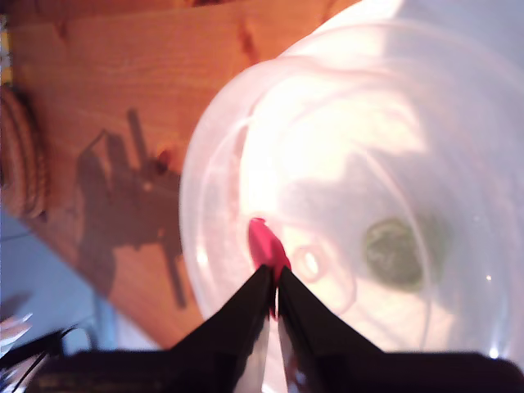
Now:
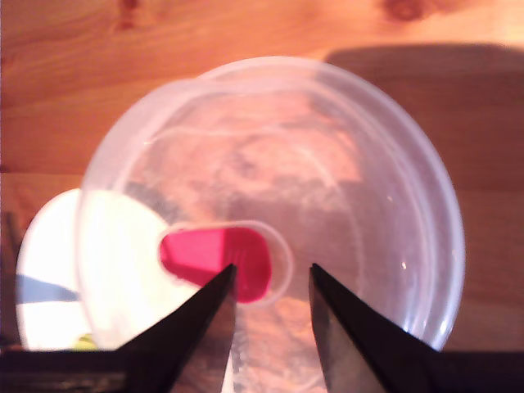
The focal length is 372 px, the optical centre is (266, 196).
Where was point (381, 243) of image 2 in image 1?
out of view
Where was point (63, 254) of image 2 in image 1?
[321, 109]
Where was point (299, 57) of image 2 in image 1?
out of view
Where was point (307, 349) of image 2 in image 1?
out of view
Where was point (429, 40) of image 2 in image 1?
out of view
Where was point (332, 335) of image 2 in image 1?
on the gripper
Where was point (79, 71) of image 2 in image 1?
out of view
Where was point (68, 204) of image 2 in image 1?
[359, 22]
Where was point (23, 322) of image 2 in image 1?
[242, 199]
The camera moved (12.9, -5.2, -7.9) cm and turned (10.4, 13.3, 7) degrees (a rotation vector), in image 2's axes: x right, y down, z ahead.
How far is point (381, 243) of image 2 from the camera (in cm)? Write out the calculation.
Same point in image 1: out of view, so can't triangulate
Depth ≈ 17.6 cm
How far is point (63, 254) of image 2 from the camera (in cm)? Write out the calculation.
Same point in image 1: (321, 109)
Lens distortion: small
Corrected for the turn = (321, 109) rotated by (-10.4, -13.3, -7) degrees = (227, 178)
Parallax in x = 227 - 63 = 164 px
Pixels from centre = 227 - 266 = -39 px
Depth = (focal length · move right - pixels from centre · move ahead) / parallax = (372 · 12.9 - (-39) · (-7.9)) / 164 = (4798.8 - 308.1) / 164 = 4490.7 / 164 = 27.4 cm
